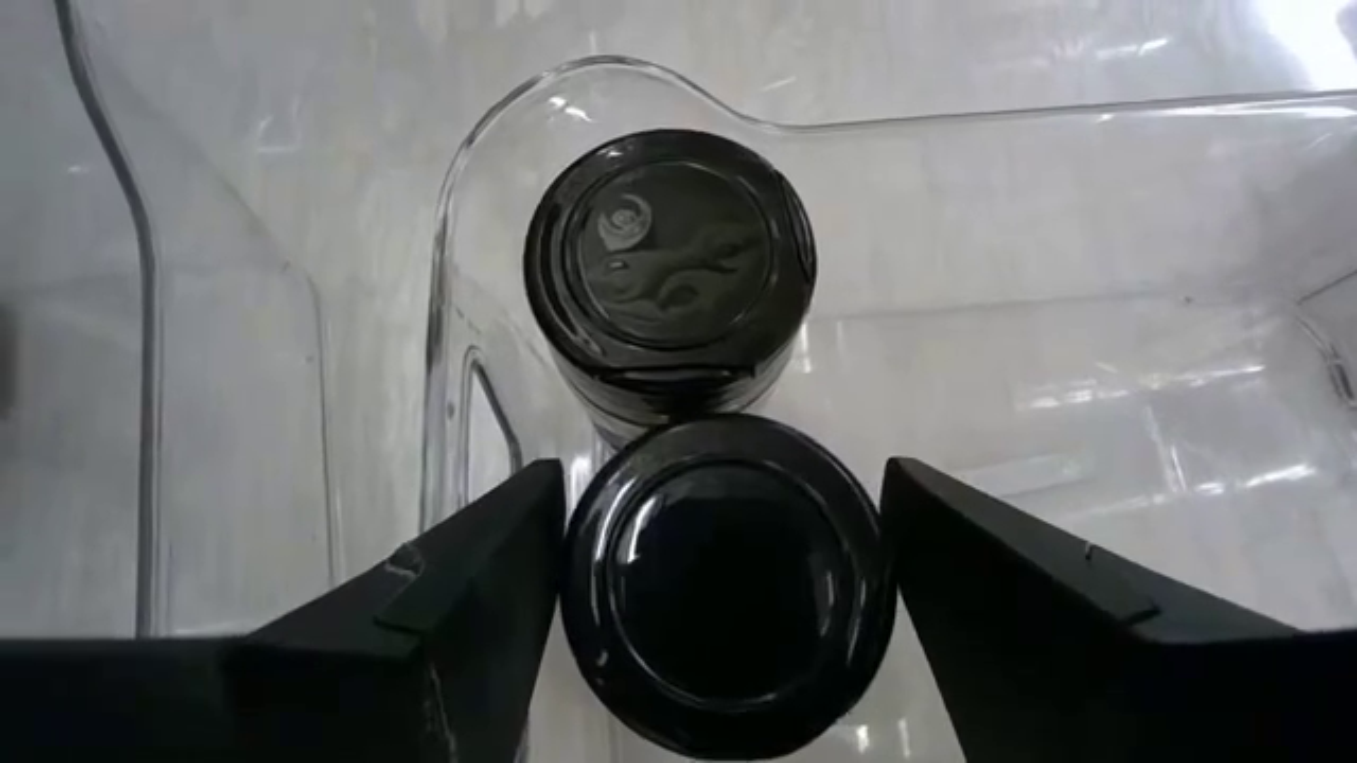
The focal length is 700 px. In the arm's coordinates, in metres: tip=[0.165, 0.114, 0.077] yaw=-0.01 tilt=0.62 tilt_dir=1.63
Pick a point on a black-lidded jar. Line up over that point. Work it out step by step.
Black-lidded jar: at (721, 556)
Where the gripper would land: (741, 500)
Gap right in the picture ≈ -0.003 m
Gap up in the picture ≈ -0.009 m
Picture right, in the arm's axes = (cos(yaw), sin(yaw)) = (cos(-0.01), sin(-0.01)) = (1.000, -0.010)
Picture up, in the arm's axes = (-sin(yaw), cos(yaw)) = (0.010, 1.000)
Move = gap right × picture right + gap up × picture up = -0.003 × (1.000, -0.010) + (-0.009) × (0.010, 1.000) = (-0.003, -0.009) m
Goal = tip + move = (0.165, 0.114) + (-0.003, -0.009) = (0.162, 0.105) m
Distance to move = √((-0.003)² + (-0.009)²) = 0.009 m
Lined up already (within 0.02 m)? 0.009 < 0.02, so yes
